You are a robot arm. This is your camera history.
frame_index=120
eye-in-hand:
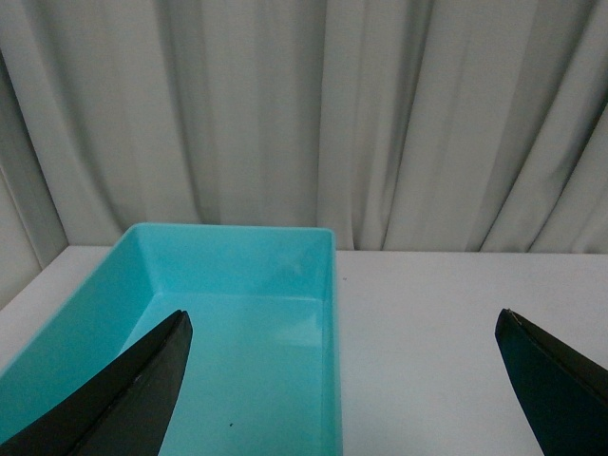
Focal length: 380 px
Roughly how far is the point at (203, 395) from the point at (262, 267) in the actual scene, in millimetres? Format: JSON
{"result_mm": 162}
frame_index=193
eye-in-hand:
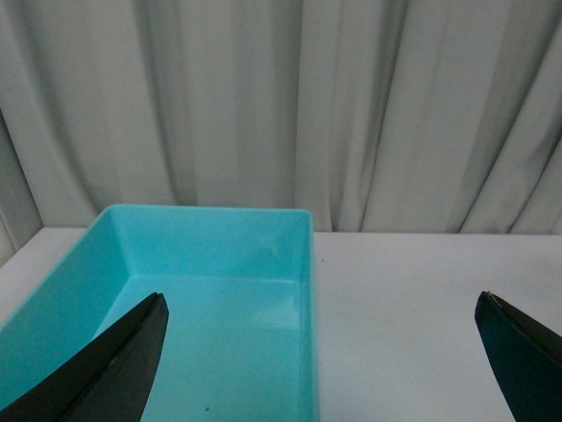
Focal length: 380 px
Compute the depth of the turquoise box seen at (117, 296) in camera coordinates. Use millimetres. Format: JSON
{"result_mm": 466}
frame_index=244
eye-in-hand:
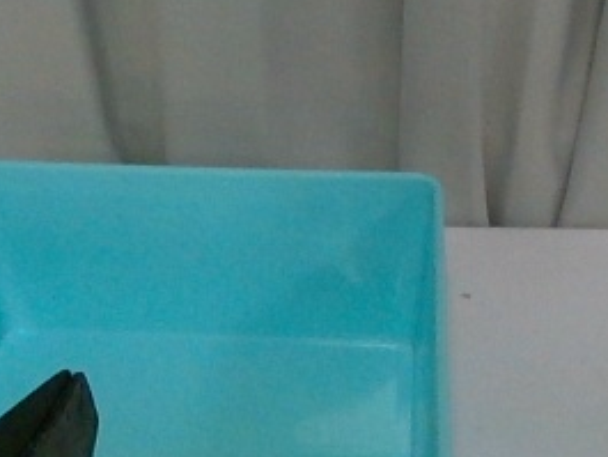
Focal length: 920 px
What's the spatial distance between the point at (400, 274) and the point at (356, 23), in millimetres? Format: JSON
{"result_mm": 143}
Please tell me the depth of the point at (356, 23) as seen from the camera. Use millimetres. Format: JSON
{"result_mm": 505}
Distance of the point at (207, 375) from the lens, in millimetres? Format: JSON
{"result_mm": 480}
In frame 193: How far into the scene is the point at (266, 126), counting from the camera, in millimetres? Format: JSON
{"result_mm": 493}
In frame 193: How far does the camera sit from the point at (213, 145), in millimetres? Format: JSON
{"result_mm": 501}
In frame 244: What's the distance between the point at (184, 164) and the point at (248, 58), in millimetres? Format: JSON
{"result_mm": 83}
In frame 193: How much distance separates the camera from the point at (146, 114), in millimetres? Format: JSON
{"result_mm": 477}
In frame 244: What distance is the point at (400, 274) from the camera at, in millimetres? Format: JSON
{"result_mm": 467}
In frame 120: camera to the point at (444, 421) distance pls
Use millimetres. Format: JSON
{"result_mm": 356}
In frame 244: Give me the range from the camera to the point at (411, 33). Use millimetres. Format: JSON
{"result_mm": 495}
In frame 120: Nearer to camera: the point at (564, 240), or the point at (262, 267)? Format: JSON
{"result": "point at (262, 267)"}
